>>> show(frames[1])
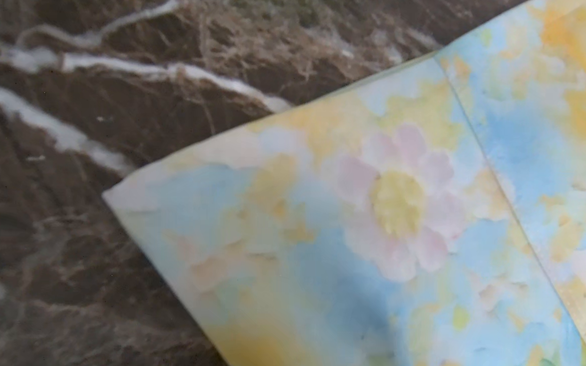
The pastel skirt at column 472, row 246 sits 11.1 cm from the camera.
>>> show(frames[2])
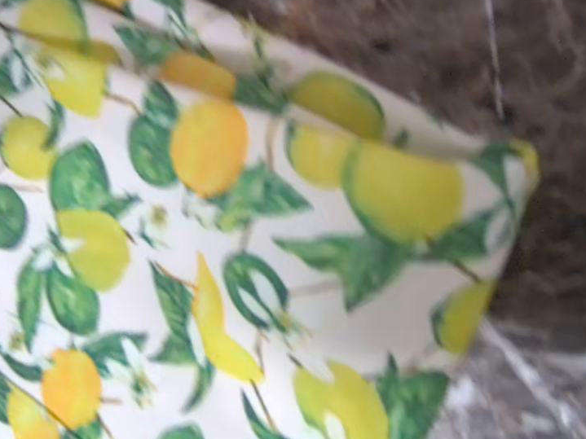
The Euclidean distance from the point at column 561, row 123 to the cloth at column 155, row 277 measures 10.6 cm.
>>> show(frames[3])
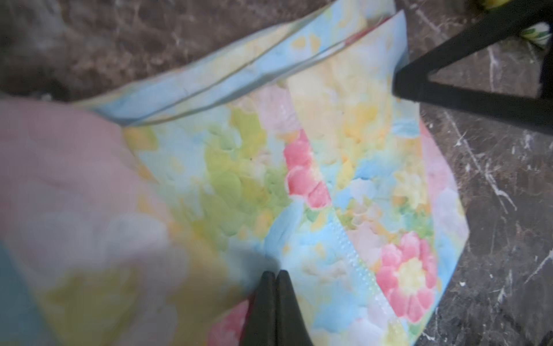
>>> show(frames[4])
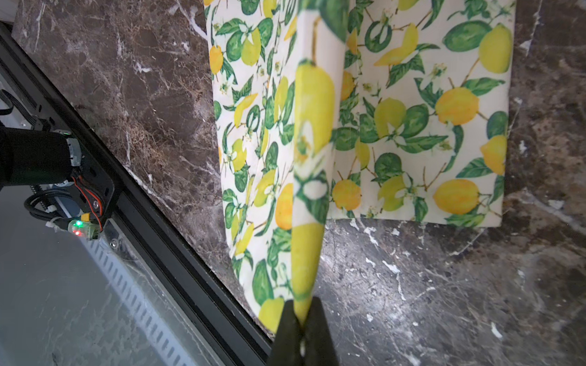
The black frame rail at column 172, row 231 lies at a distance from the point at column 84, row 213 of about 14.4 cm.
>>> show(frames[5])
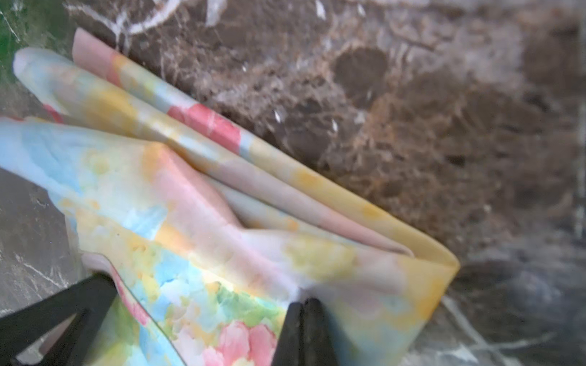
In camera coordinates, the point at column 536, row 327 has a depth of 6.6 cm.
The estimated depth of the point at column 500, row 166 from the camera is 6.0 cm.
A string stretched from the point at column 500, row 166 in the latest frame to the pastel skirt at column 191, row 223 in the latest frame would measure 10.2 cm.
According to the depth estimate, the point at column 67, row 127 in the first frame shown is 11.1 cm from the camera.
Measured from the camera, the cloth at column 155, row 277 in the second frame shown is 14.6 cm away.
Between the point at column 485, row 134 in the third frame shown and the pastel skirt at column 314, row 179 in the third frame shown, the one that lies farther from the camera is the point at column 485, row 134 in the third frame shown.
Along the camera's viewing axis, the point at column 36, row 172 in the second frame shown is 15.1 cm out.
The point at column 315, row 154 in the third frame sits 10.0 cm from the camera.
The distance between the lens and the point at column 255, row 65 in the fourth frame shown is 20.8 cm.
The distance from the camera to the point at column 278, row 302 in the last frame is 10.0 cm.
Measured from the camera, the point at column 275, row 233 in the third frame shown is 9.6 cm away.
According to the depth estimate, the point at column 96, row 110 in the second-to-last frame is 31.6 cm from the camera.
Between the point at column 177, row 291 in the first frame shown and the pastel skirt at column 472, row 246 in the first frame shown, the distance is 9.8 cm.
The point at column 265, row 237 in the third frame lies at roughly 9.4 cm from the camera.
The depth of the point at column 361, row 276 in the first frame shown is 10.7 cm.
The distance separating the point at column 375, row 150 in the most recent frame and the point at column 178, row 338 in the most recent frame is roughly 12.9 cm.
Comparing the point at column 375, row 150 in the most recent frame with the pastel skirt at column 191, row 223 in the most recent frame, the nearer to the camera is the point at column 375, row 150 in the most recent frame.
